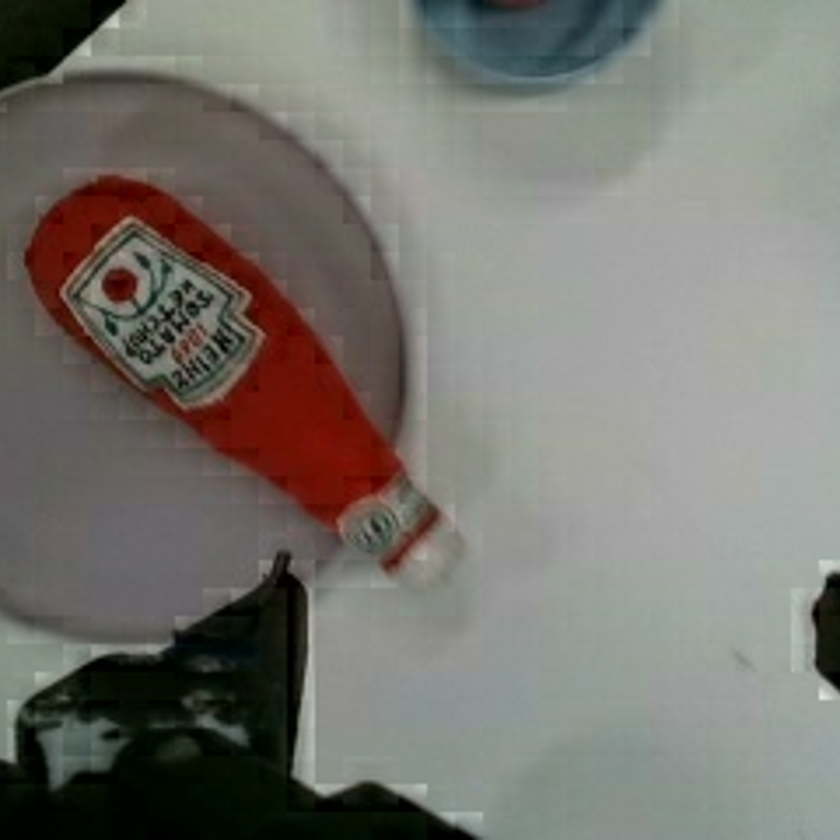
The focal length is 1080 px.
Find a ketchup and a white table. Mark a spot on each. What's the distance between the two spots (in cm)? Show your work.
Ketchup: at (236, 386), depth ≈ 41.9 cm
White table: at (708, 351), depth ≈ 46.6 cm
Offset in the image plane ≈ 20.0 cm
Depth offset = 46.6 - 41.9 = 4.7 cm
Distance = sqrt(offset in the image plane^2 + depth offset^2) = sqrt(20.0^2 + 4.7^2) = 20.5 cm
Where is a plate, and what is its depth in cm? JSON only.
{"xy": [26, 474], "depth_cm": 44.4}
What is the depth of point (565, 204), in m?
0.463
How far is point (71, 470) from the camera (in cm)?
44.3
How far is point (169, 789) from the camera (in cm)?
9.7
